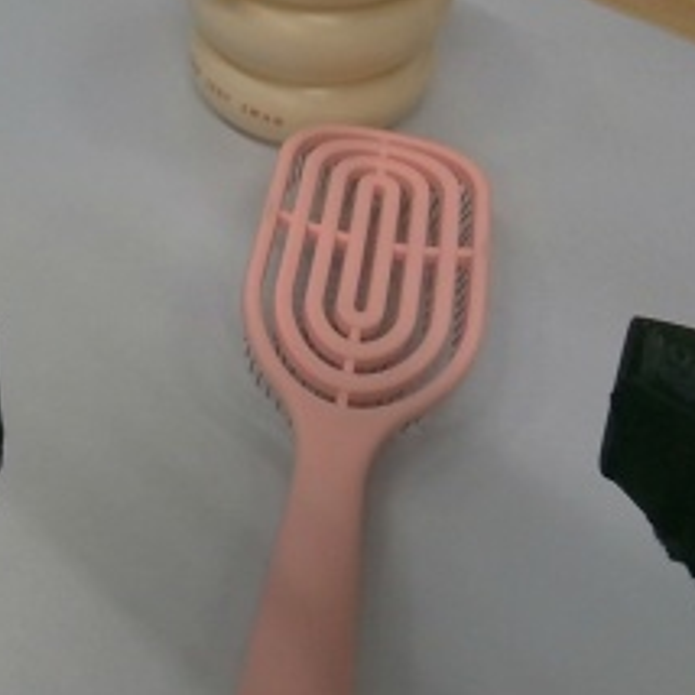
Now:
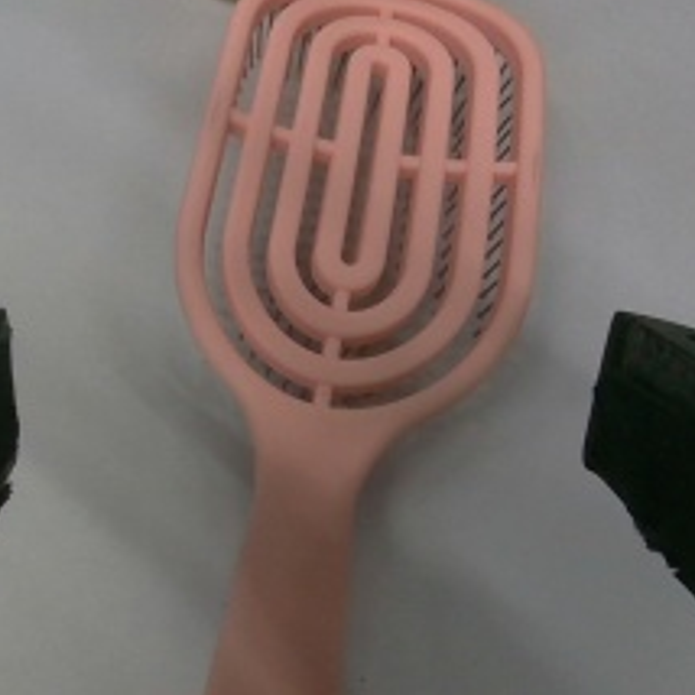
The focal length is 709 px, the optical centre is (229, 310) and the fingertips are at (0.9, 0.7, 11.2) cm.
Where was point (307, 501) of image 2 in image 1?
[329, 479]
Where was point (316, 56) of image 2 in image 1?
[335, 180]
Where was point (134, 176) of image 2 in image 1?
[202, 261]
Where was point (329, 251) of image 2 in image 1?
[346, 303]
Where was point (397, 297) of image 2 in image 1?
[394, 332]
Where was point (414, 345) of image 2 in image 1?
[406, 365]
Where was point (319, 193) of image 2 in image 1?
[339, 266]
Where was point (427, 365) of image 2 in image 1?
[414, 378]
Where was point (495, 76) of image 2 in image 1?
[457, 197]
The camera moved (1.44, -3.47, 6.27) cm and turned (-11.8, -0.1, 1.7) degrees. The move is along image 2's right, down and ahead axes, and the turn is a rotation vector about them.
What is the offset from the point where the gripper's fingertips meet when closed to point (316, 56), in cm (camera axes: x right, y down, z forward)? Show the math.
Same point in image 1: (335, 180)
Lens distortion: small
Corrected for the turn = (335, 180) rotated by (11.8, 0.1, -1.7) degrees = (337, 17)
Shift in y = 17 − 56 = -39 px
Pixels from centre = 17 − 310 = -293 px
Depth = (focal length × move down − pixels from centre × move ahead) ÷ shift = (709 × (-3.47) − (-293) × 6.27) ÷ (-39) = (-2460.23 − (-1837.11)) ÷ (-39) = -623.12 ÷ (-39) = 16.0 cm
Right of the camera = (x − centre x) × depth ÷ focal length = (316 − 229) × 16.0 ÷ 709 = 2.0 cm
Down from the camera = (y − centre y) × depth ÷ focal length = (56 − 310) × 16.0 ÷ 709 = -5.7 cm
From the fingertips = (right, down, depth) − fingertips = (2.0, -5.7, 16.0) − (0.9, 0.7, 11.2) = (1.1, -6.4, 4.8) cm
Is that point where the fingertips would close? no
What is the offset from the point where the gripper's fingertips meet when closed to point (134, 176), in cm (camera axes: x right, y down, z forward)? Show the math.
Same point in image 1: (202, 261)
Lens distortion: small
Corrected for the turn = (202, 261) rotated by (11.8, 0.1, -1.7) degrees = (199, 111)
Shift in x = 199 − 134 = 65 px
Pixels from centre = 199 − 229 = -30 px
Depth = (focal length × move right − pixels from centre × move ahead) ÷ shift = (709 × 1.44 − (-30) × 6.27) ÷ 65 = (1020.96 − (-188.1)) ÷ 65 = 1209.06 ÷ 65 = 18.6 cm
Right of the camera = (x − centre x) × depth ÷ focal length = (134 − 229) × 18.6 ÷ 709 = -2.5 cm
Down from the camera = (y − centre y) × depth ÷ focal length = (176 − 310) × 18.6 ÷ 709 = -3.5 cm
From the fingertips = (right, down, depth) − fingertips = (-2.5, -3.5, 18.6) − (0.9, 0.7, 11.2) = (-3.4, -4.2, 7.4) cm
Is that point where the fingertips would close? no
